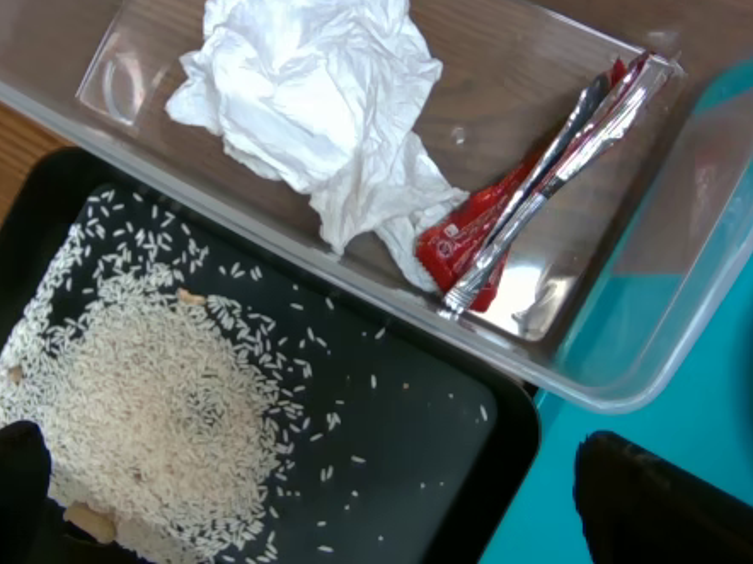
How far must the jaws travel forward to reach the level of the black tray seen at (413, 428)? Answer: It's 14.3 cm.
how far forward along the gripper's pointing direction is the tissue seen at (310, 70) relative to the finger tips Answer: That'd be 21.0 cm.
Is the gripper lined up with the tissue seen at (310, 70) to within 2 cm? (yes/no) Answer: no
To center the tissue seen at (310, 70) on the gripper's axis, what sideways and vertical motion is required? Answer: Shift 0.2 cm left and 3.6 cm up.
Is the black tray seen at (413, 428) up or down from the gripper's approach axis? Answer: Shift down.
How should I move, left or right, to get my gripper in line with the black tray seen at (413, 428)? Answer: The answer is right.
